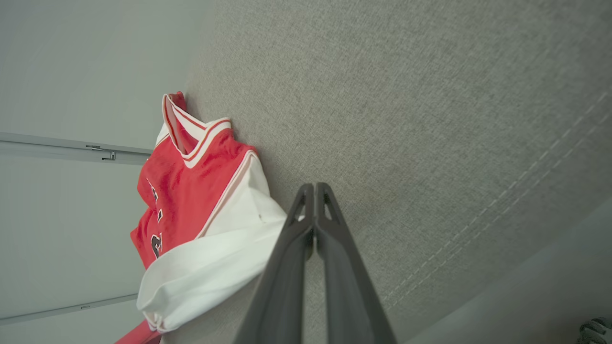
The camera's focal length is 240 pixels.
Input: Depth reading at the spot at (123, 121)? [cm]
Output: 66.4
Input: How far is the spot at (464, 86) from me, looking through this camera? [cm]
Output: 10.0
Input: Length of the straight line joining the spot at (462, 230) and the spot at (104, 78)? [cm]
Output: 79.3
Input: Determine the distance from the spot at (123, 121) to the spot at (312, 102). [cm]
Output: 74.2
